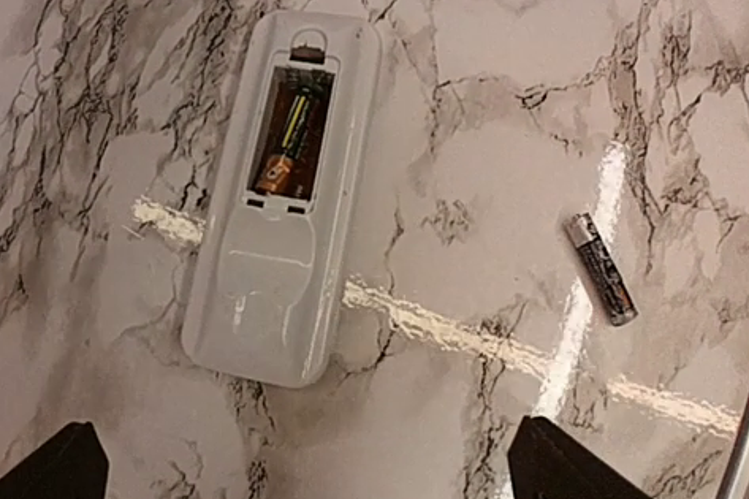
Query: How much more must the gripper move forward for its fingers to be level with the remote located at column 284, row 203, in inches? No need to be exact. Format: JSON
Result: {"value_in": 3}
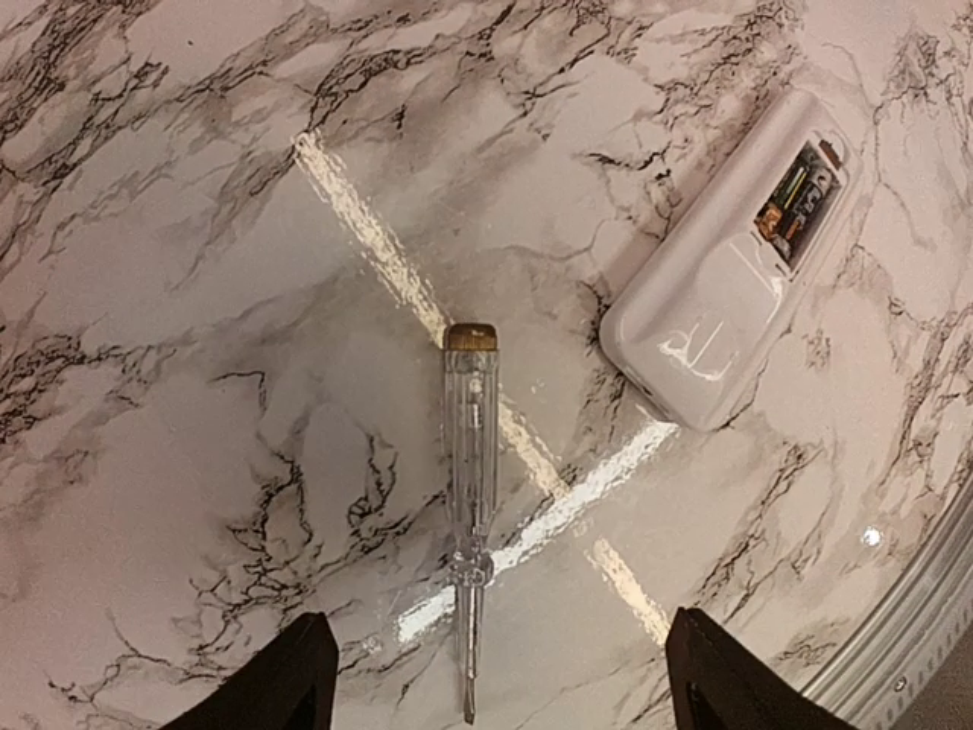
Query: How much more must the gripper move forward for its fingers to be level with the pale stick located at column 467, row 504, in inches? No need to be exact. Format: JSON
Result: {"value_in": 2}
